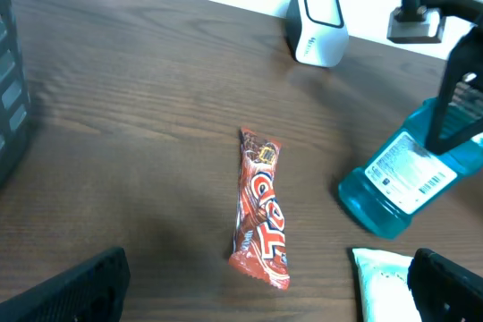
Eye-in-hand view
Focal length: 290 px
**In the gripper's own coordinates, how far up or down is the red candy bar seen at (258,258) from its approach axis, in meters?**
The gripper should go 0.099 m down.

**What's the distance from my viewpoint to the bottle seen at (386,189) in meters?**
0.276 m or so.

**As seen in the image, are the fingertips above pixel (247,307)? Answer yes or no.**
Yes.

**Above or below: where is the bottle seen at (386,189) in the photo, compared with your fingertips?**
In the photo, the bottle seen at (386,189) is above the fingertips.

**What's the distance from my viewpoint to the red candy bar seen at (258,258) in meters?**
0.230 m or so.

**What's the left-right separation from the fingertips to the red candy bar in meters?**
My estimate is 0.007 m left.

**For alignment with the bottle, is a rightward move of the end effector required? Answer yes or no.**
yes

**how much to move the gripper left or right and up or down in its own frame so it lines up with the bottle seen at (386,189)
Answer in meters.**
You'd move 0.114 m right and 0.073 m down.

